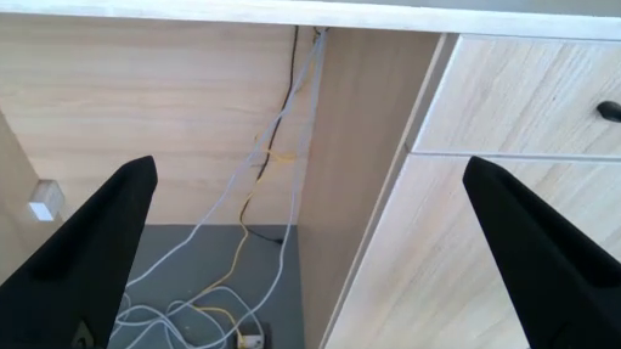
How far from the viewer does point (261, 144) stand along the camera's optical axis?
1112 mm

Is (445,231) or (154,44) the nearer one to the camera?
(445,231)

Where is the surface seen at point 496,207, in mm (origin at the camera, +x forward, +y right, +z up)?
(115, 51, -9)

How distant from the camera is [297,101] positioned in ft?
3.299

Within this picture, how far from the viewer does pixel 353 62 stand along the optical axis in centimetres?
65.6

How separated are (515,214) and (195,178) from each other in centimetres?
115.9

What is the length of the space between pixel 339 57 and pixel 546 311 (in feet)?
2.292

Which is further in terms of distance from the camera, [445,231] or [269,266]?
[269,266]

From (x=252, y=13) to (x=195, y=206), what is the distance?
1075 mm

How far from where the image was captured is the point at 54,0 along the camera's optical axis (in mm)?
271

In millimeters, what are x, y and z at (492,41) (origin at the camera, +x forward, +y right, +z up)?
(325, 139, 101)

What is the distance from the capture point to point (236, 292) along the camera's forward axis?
1.219m

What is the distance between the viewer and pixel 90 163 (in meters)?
1.130

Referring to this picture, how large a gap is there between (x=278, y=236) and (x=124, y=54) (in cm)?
72.5

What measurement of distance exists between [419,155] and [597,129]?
16.3 cm

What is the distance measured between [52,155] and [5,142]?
0.124 meters

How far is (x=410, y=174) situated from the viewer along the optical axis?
0.436m

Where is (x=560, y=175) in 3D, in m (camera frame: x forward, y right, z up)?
(0.453, 0.265, -0.002)

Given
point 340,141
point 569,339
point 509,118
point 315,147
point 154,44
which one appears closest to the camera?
point 569,339

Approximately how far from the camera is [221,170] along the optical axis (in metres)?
1.180

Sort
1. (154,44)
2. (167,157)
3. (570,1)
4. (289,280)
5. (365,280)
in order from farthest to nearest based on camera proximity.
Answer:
(289,280) → (167,157) → (154,44) → (365,280) → (570,1)

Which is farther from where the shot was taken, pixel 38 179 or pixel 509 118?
pixel 38 179

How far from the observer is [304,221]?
1209 mm
